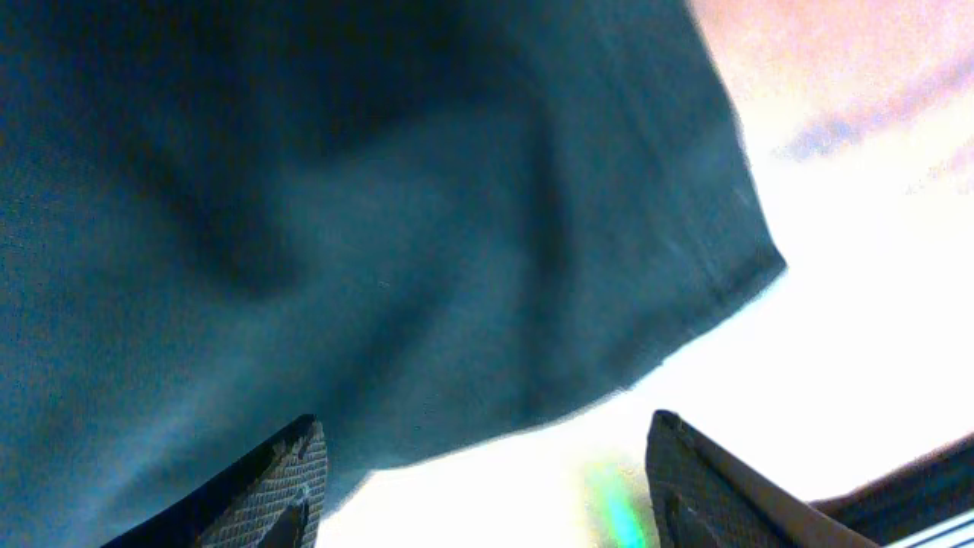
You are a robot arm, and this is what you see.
(1) Under 33 mm from my fingertips to the black cloth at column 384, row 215? True or false?
Solution: false
